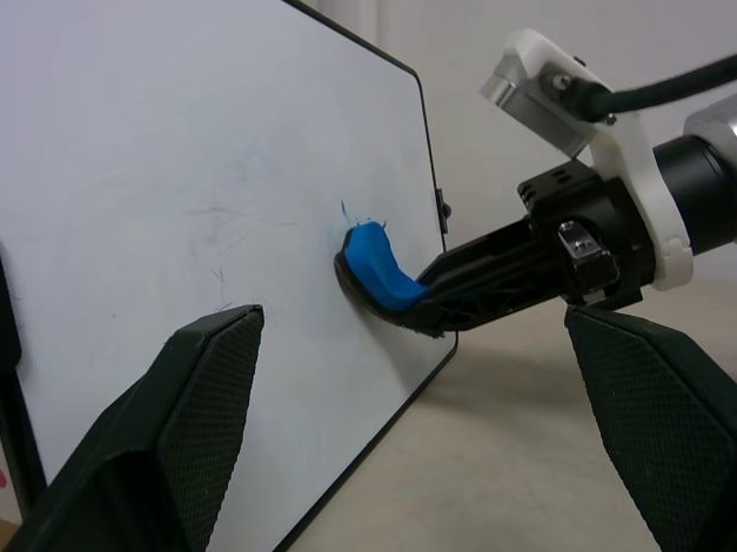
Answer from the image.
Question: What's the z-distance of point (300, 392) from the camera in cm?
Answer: 17.7 cm

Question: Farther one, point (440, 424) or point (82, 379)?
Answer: Point (440, 424)

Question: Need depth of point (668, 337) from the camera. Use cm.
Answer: 7.5 cm

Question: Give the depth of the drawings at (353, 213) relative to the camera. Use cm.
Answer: 22.9 cm

